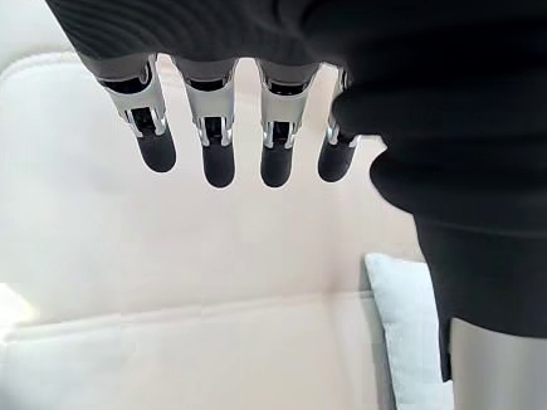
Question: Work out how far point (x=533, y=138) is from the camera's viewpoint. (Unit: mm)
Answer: 47 millimeters

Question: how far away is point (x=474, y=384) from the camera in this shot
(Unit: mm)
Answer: 66 millimeters

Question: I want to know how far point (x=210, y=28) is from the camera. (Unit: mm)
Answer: 79 millimeters

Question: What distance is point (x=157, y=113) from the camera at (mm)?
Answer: 146 millimeters

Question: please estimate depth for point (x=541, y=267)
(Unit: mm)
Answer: 52 millimeters

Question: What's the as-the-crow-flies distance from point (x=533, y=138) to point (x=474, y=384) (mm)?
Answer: 46 millimeters

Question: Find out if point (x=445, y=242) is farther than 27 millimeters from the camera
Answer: yes

